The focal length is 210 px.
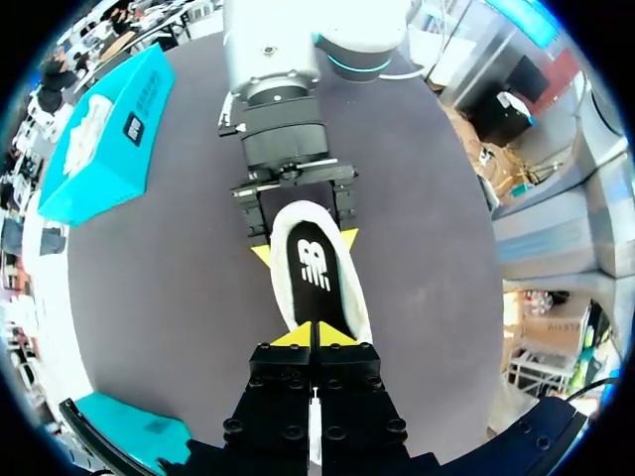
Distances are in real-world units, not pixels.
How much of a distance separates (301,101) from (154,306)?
1.108ft

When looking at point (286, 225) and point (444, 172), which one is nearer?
point (286, 225)

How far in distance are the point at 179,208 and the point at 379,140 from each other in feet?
1.144

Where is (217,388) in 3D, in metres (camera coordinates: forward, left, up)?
(0.230, 0.145, -0.215)

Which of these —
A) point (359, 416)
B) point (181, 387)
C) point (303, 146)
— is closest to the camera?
point (359, 416)

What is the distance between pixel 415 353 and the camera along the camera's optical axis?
263 millimetres

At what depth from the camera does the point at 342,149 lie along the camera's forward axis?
1.021 feet

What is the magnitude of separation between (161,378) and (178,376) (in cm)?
4.3

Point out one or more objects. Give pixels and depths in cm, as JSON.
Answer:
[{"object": "insole", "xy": [316, 269], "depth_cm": 23.5}]

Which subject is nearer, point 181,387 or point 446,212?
point 181,387

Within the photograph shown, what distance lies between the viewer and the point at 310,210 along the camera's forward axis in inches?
6.51

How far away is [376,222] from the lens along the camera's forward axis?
0.963 feet

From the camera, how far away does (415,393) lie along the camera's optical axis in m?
0.249

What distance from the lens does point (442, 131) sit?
34.3 centimetres

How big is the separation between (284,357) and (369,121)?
1.257ft

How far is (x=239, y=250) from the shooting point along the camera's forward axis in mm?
271

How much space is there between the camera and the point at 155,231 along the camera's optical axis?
26.4cm

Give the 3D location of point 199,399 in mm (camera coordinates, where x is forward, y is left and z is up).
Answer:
(222, 181, -245)
